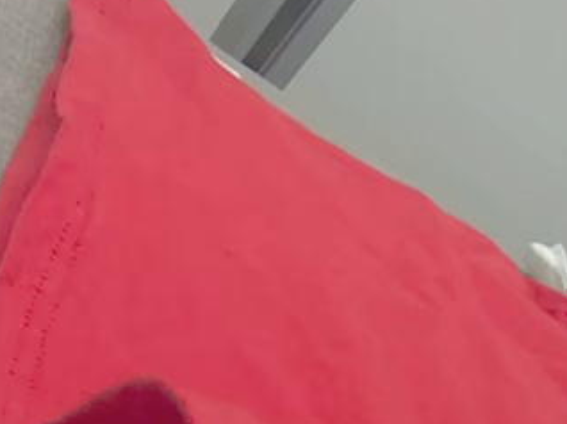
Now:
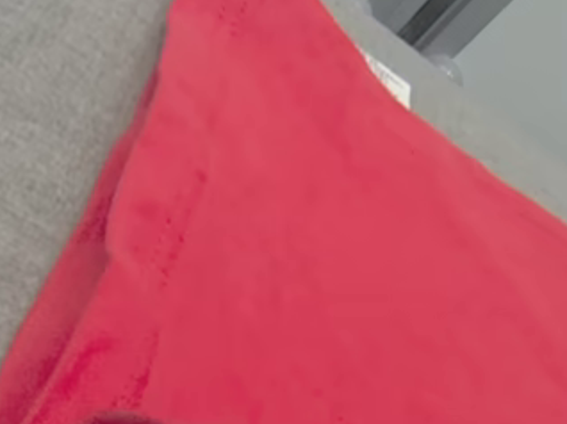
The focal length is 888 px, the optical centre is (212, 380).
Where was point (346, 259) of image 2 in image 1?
[211, 157]
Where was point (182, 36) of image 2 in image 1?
[80, 17]
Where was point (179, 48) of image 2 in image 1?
[80, 24]
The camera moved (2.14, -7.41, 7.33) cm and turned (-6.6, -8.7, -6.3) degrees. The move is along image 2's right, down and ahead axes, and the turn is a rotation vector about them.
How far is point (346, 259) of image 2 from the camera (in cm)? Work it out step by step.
In image 1: (211, 157)
Lens distortion: small
Corrected for the turn = (211, 157) rotated by (6.6, 8.7, 6.3) degrees = (381, 50)
Parallax in y = 50 - 259 = -209 px
Pixels from centre = 50 - 380 = -330 px
Depth = (focal length · move down - pixels from centre · move ahead) / parallax = (888 · (-7.41) - (-330) · 7.33) / (-209) = (-6580.08 - (-2418.9)) / (-209) = -4161.18 / (-209) = 19.9 cm
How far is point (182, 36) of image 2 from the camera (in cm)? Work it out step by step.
In image 1: (80, 17)
Lens distortion: small
Corrected for the turn = (80, 17) rotated by (6.6, 8.7, 6.3) degrees = (260, -111)
Parallax in y = -111 - 36 = -147 px
Pixels from centre = -111 - 380 = -491 px
Depth = (focal length · move down - pixels from centre · move ahead) / parallax = (888 · (-7.41) - (-491) · 7.33) / (-147) = (-6580.08 - (-3599.03)) / (-147) = -2981.05 / (-147) = 20.3 cm
